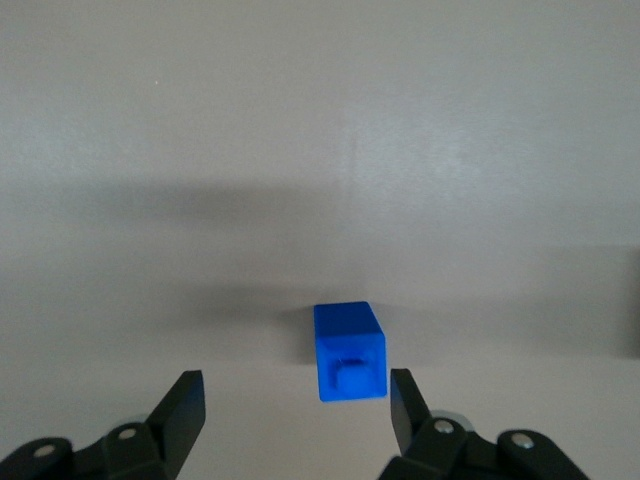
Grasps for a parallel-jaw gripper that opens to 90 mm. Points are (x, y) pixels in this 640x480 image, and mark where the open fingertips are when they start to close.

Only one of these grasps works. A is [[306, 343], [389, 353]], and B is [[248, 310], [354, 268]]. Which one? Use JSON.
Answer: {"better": "A", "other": "misses"}

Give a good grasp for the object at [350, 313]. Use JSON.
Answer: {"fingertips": [[302, 352], [395, 347]]}

